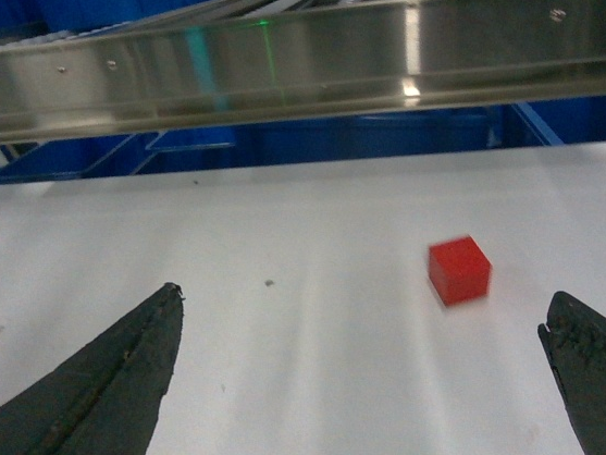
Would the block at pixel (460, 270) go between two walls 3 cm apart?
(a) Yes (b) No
b
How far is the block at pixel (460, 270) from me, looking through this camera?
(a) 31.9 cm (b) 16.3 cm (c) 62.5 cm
a
